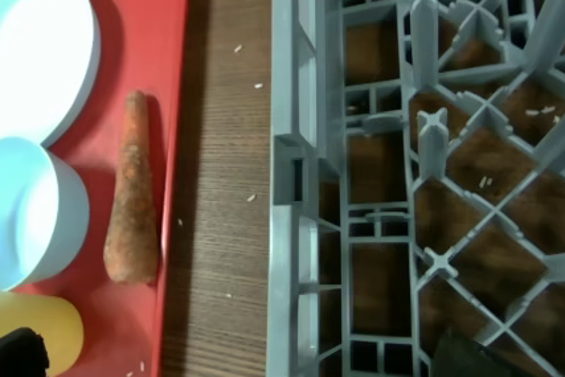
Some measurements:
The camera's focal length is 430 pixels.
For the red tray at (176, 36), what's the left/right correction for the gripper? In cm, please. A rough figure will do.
left by 5
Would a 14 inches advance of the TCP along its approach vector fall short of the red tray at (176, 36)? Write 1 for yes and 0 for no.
0
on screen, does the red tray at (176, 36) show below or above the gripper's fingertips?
above
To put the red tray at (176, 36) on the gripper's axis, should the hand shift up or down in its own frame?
up
